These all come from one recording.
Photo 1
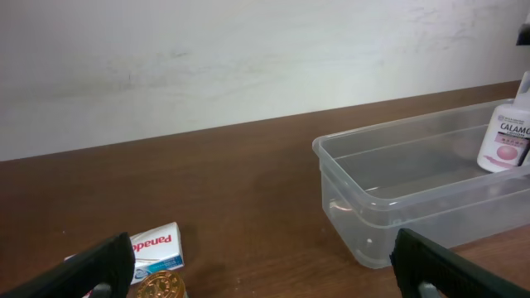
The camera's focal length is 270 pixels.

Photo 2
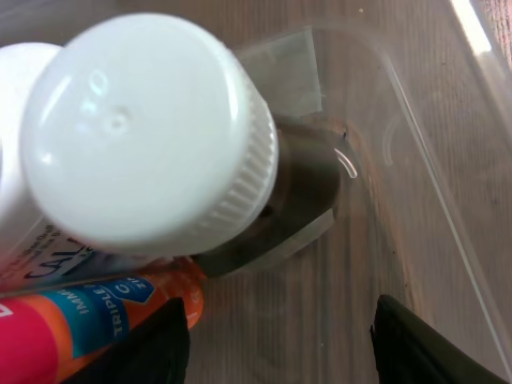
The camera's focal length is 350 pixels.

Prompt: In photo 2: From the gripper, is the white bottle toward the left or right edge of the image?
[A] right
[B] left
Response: [B]

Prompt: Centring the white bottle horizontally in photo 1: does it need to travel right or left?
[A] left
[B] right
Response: [A]

